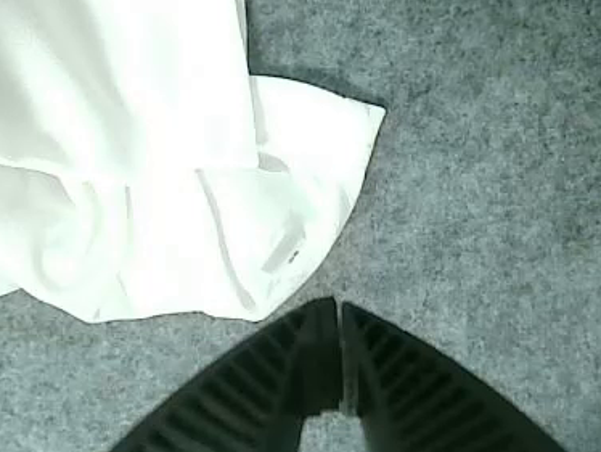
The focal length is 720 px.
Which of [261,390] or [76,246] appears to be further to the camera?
[76,246]

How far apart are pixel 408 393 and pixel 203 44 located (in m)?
0.132

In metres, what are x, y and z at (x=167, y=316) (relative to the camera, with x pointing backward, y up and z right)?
(-0.249, -0.030, -0.044)

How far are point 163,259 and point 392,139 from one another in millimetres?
78

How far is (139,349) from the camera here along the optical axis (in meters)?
0.255

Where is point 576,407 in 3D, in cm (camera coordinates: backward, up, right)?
(-23.4, -6.0, 9.1)

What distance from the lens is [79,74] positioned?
20.5cm

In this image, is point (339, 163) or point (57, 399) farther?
point (57, 399)

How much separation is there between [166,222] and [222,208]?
0.056 ft

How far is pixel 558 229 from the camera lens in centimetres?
21.9

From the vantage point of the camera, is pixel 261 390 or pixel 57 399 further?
pixel 57 399

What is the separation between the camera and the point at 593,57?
20.3 cm

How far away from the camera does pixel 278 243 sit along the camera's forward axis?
0.215 metres

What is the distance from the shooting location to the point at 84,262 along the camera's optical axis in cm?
21.8

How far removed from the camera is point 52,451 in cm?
27.3

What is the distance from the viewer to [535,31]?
8.00 inches

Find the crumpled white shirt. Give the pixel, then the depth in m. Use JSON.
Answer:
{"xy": [77, 111], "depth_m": 0.204}

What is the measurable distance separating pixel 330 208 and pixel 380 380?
10.7cm
